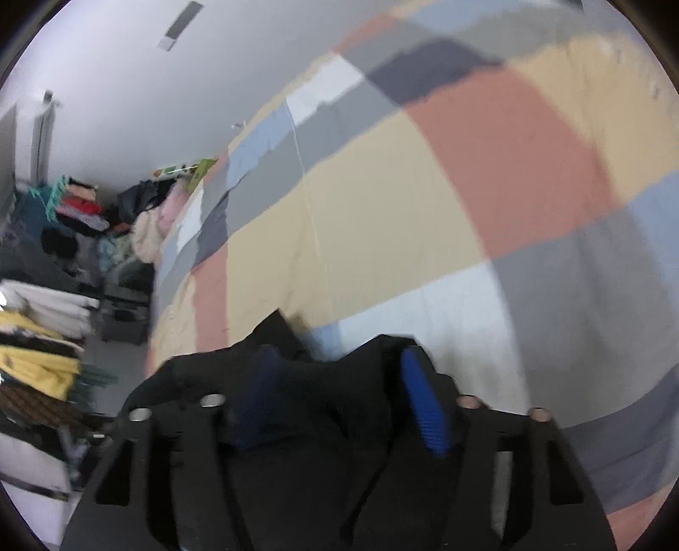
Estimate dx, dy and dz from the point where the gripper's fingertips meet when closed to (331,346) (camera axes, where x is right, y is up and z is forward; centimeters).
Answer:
(-0.8, -3.7, 17.4)

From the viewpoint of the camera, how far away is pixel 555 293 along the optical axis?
0.542 feet

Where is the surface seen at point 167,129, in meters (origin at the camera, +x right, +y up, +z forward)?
(-1.181, 1.077, 1.293)

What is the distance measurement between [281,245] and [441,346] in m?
0.29

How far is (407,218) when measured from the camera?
0.904 ft

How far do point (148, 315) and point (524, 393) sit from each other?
7.278 ft

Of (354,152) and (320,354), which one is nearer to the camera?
(320,354)

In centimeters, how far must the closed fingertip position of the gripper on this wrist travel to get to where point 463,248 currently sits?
17.2

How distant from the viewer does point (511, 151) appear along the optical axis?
205 mm

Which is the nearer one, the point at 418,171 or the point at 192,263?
the point at 418,171

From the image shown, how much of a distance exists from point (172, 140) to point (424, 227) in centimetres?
195.8

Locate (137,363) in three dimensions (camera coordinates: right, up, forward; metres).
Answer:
(-1.876, -0.755, 1.837)

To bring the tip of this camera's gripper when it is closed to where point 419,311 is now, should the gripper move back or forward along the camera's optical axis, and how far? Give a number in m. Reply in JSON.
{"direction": "forward", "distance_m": 0.116}

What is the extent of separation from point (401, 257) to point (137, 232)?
6.745 feet

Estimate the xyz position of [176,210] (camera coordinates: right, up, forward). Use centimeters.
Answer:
(-112.7, 51.6, 153.0)

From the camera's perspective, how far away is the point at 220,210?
627 mm

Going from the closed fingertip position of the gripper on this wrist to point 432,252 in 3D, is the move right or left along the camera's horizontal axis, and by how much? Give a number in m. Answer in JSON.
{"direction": "right", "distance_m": 0.095}

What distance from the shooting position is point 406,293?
0.848ft

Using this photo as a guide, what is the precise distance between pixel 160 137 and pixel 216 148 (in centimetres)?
45.6

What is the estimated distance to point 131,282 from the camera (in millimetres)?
1595

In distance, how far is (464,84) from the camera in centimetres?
24.6

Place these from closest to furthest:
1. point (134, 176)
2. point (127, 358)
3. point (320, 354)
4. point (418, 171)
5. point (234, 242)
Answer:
point (418, 171)
point (320, 354)
point (234, 242)
point (134, 176)
point (127, 358)

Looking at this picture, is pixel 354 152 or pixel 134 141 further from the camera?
pixel 134 141

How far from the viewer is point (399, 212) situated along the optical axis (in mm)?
283

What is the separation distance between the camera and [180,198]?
5.067ft

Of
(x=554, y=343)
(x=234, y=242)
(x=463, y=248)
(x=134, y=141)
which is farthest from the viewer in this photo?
(x=134, y=141)

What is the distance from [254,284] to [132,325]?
1.93 meters
